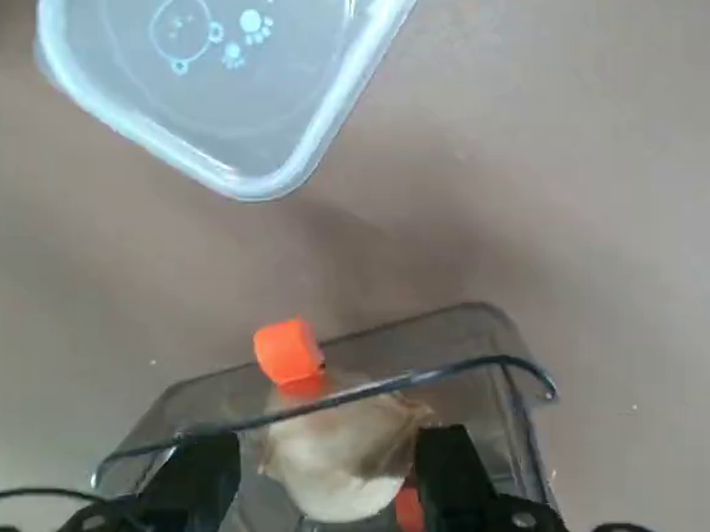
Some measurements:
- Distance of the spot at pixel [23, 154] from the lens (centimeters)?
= 20.4
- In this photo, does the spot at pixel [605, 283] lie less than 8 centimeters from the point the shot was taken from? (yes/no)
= No
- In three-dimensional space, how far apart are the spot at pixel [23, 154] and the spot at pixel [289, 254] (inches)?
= 4.6
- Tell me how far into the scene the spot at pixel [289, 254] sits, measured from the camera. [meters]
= 0.208
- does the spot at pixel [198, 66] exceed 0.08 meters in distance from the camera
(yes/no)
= Yes
